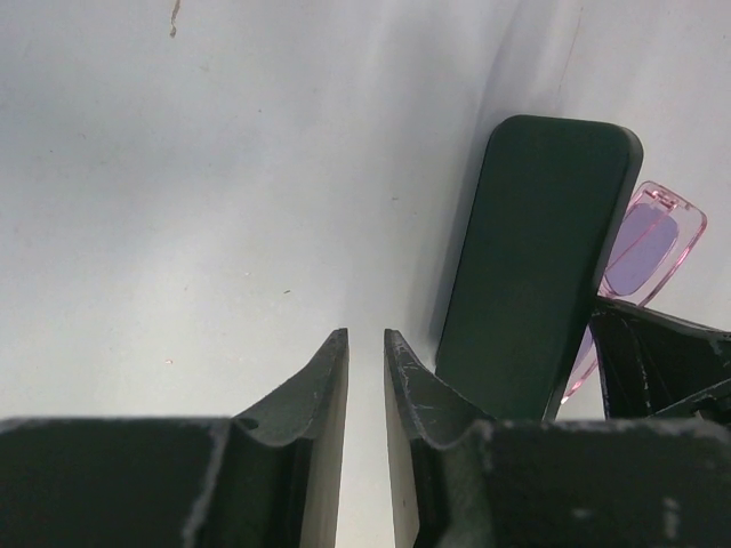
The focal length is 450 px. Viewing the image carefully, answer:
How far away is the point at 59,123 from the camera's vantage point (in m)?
0.148

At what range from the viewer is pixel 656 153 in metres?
0.327

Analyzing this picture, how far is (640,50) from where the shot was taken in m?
0.280

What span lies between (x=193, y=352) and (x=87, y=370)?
4.1 centimetres

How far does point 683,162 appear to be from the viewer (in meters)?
0.350

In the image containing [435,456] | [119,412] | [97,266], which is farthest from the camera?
[119,412]

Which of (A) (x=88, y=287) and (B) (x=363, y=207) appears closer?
(A) (x=88, y=287)

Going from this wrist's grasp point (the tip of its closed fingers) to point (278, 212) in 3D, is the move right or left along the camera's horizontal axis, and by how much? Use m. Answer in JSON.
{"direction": "left", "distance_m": 0.039}

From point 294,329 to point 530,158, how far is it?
0.456ft

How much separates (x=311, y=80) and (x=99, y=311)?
0.414 ft

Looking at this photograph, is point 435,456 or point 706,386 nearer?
point 435,456

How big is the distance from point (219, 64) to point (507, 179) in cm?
13.6

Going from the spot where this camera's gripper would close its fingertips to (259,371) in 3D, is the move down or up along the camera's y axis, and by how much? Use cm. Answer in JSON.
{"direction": "down", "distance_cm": 2.9}

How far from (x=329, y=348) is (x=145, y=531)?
9.3 centimetres

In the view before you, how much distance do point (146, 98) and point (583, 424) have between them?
6.85 inches

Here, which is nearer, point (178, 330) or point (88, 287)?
point (88, 287)

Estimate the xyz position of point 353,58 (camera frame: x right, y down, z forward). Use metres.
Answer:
(-0.007, -0.094, 0.191)

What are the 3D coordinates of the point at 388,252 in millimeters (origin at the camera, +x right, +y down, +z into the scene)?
(10, -13, 236)

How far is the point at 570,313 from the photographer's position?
0.194m

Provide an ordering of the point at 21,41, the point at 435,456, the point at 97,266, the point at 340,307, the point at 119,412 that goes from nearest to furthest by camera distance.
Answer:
the point at 435,456 → the point at 21,41 → the point at 97,266 → the point at 119,412 → the point at 340,307

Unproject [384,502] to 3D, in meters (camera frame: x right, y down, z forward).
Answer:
(0.010, 0.157, 0.310)

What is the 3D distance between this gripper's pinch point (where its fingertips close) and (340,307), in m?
0.085

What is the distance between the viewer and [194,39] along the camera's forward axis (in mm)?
159

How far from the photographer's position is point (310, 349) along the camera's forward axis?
0.233 meters

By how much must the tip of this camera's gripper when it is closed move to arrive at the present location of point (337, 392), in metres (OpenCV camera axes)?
(-0.005, 0.007, -0.052)

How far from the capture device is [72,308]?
169 millimetres

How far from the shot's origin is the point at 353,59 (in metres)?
0.191
